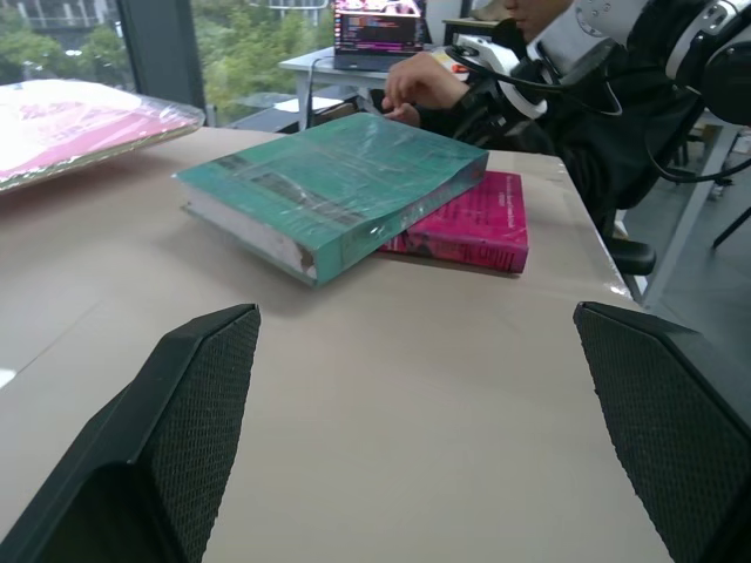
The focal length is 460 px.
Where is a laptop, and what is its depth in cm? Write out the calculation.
Location: (379, 34)
Edge pixels: (335, 35), (425, 35)
Apparent size = 425 - 335 = 90 px
True size: about 19.7 cm
Distance = focal length * true size / apparent size = 460 * 19.7 / 90 = 100.7 cm
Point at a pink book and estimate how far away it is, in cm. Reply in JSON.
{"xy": [478, 229], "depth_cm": 38.7}
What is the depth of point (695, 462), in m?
0.07
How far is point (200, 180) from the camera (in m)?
0.36
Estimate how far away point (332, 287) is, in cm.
34.4
